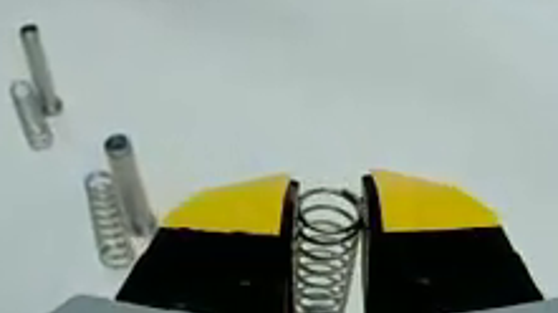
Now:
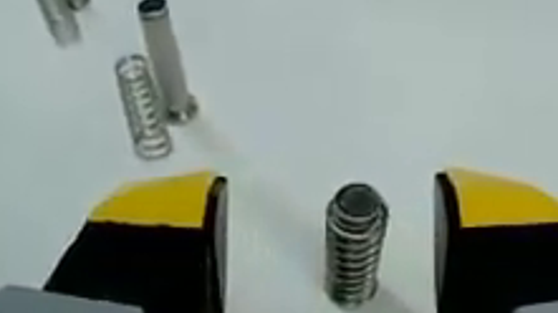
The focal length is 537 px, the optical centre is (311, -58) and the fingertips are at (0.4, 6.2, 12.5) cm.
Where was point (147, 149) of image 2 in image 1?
[111, 258]
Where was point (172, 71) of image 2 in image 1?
[136, 194]
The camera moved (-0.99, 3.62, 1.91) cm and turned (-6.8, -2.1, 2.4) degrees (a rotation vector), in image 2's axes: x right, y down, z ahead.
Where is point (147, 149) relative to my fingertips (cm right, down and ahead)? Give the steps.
Match in image 1: (111, 258)
Lens distortion: too large to triangulate
Depth ≈ 20.0 cm
Right of the camera ≈ -6.7 cm
Down from the camera ≈ 8.5 cm
From the fingertips = (right, down, depth) − fingertips = (-6.7, 8.5, 20.0) − (0.4, 6.2, 12.5) = (-7.1, 2.3, 7.5) cm
If I closed now, would that point be between the fingertips? no
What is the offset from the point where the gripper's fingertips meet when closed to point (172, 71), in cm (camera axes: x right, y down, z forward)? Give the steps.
Match in image 1: (136, 194)
Lens distortion: too large to triangulate
Depth ≈ 20.5 cm
Right of the camera ≈ -5.5 cm
Down from the camera ≈ 5.2 cm
From the fingertips = (right, down, depth) − fingertips = (-5.5, 5.2, 20.5) − (0.4, 6.2, 12.5) = (-5.9, -1.0, 8.0) cm
If I closed now, would that point be between the fingertips? no
